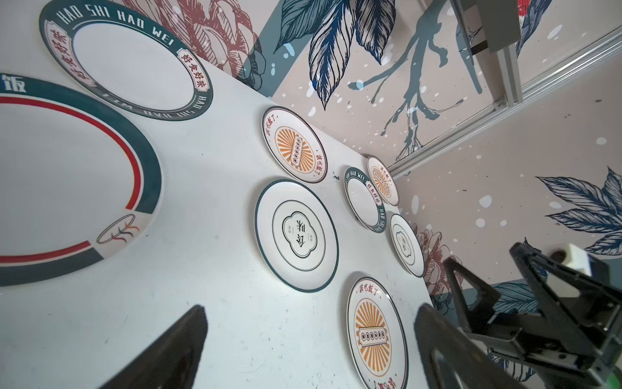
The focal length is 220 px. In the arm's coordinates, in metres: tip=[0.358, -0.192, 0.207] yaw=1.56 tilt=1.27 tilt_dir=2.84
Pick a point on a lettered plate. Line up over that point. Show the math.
Lettered plate: at (294, 227)
Going straight down, the gripper lands at: (166, 354)
Offset right in the picture ≈ 0.136 m
Offset up in the picture ≈ 0.173 m
Picture right, in the arm's axes = (cos(yaw), sin(yaw)) = (cos(1.56), sin(1.56)) = (0.011, 1.000)
Picture up, in the arm's axes = (-sin(yaw), cos(yaw)) = (-1.000, 0.011)
Move = offset right × picture right + offset up × picture up = 0.136 × (0.011, 1.000) + 0.173 × (-1.000, 0.011) = (-0.172, 0.138) m
Goal = tip + move = (0.358, -0.192) + (-0.172, 0.138) = (0.186, -0.054) m
Distance to move = √((-0.172)² + 0.138²) = 0.221 m
Lined up already (within 0.02 m)? 0.221 ≥ 0.02, so no
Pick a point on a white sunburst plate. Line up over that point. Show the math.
White sunburst plate: at (294, 145)
Going straight down, the gripper lands at: (166, 354)
Offset right in the picture ≈ 0.120 m
Offset up in the picture ≈ 0.356 m
Picture right, in the arm's axes = (cos(yaw), sin(yaw)) = (cos(1.56), sin(1.56)) = (0.011, 1.000)
Picture up, in the arm's axes = (-sin(yaw), cos(yaw)) = (-1.000, 0.011)
Move = offset right × picture right + offset up × picture up = 0.120 × (0.011, 1.000) + 0.356 × (-1.000, 0.011) = (-0.355, 0.124) m
Goal = tip + move = (0.358, -0.192) + (-0.355, 0.124) = (0.003, -0.068) m
Distance to move = √((-0.355)² + 0.124²) = 0.376 m
Lined up already (within 0.02 m)? 0.376 ≥ 0.02, so no
